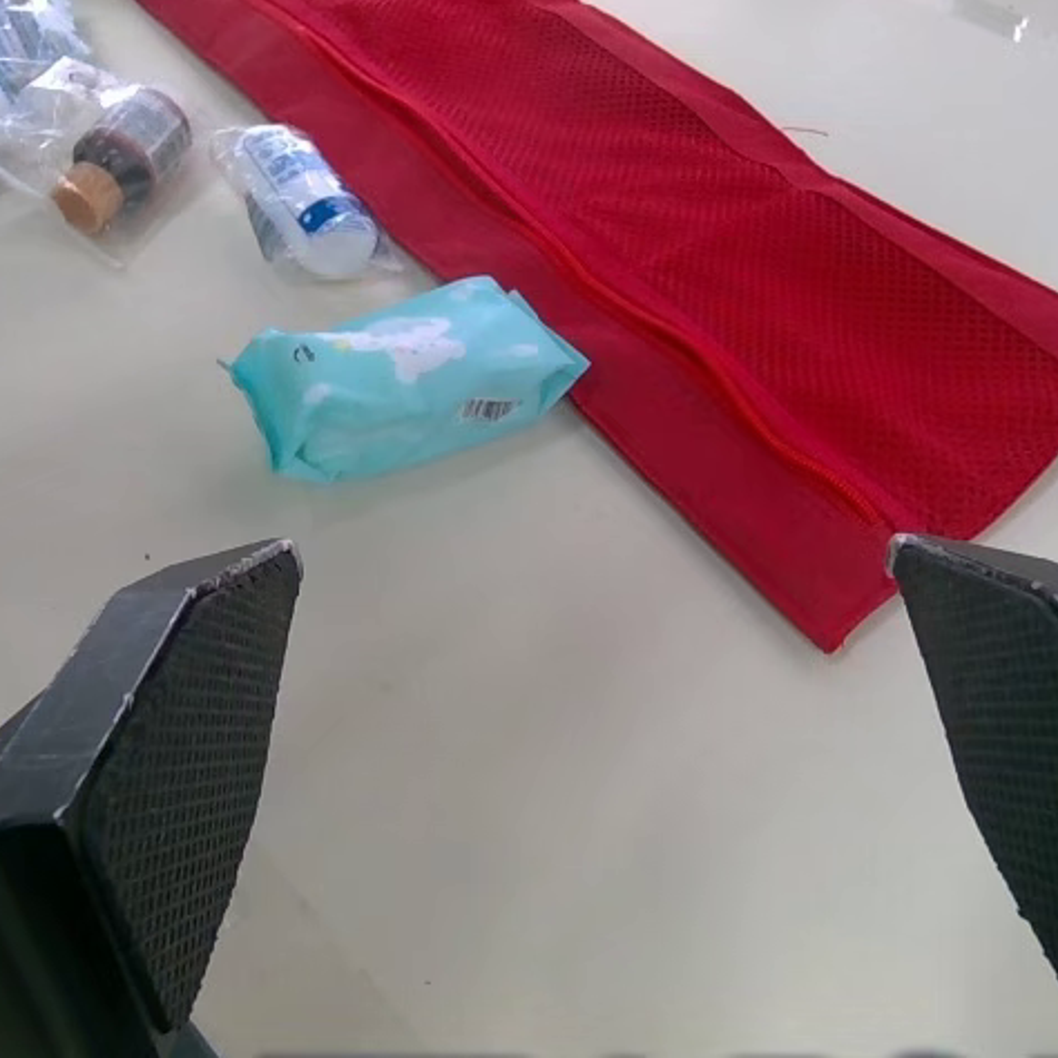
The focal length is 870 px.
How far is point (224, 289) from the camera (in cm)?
31.0
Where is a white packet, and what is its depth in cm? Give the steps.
Location: (315, 231)
Opposite edges: (256, 237), (340, 179)
Size in the image = √((340 - 256)² + (237 - 179)²) = 102 px
Actual size ≈ 3.7 cm
Distance from the camera = focal length × actual size / size in the image = 870 × 3.7 / 102 = 31.6 cm
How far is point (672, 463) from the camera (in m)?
0.264
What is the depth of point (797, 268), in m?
0.327
